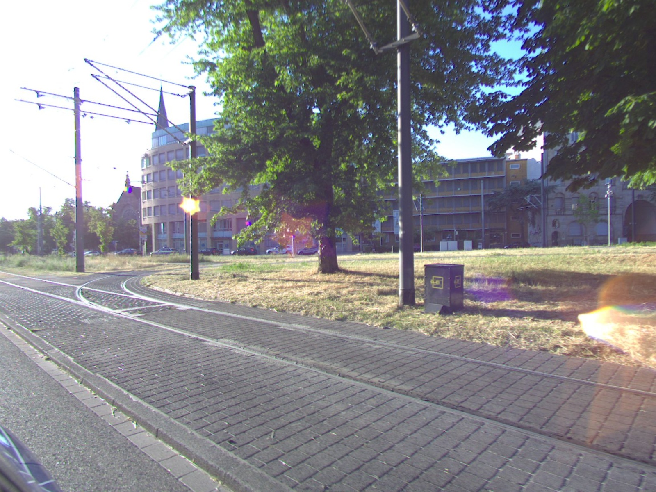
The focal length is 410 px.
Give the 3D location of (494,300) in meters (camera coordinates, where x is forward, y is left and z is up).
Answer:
(8.20, -3.37, -1.08)

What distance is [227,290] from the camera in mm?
11946

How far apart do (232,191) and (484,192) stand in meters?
70.3

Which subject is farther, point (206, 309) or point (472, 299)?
point (206, 309)

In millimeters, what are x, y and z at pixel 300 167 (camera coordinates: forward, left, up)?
(12366, 826, 2288)

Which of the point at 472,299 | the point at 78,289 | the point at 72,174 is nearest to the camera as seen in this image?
the point at 472,299

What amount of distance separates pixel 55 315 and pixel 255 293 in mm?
4490

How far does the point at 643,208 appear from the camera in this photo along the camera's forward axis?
71201 millimetres

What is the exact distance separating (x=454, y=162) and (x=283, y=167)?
7020 millimetres

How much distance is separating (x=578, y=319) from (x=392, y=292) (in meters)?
4.02

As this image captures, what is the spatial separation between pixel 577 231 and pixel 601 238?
14.0 feet

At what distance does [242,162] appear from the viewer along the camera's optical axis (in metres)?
12.1

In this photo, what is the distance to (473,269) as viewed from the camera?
13.9 meters

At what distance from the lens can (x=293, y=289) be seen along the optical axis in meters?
11.0

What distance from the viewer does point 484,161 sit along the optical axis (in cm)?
7351

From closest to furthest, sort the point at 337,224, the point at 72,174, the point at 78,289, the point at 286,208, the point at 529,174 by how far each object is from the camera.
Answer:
the point at 337,224, the point at 286,208, the point at 78,289, the point at 72,174, the point at 529,174

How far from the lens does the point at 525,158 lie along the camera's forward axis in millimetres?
72941

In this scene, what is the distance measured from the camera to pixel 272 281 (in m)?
13.1

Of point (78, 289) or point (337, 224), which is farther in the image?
point (78, 289)

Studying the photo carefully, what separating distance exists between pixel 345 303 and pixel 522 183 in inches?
2918

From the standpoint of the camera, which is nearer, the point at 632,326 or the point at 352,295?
the point at 632,326

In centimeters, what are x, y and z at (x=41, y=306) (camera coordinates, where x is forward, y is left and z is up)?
(1076, 740, -152)

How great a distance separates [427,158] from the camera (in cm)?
1652
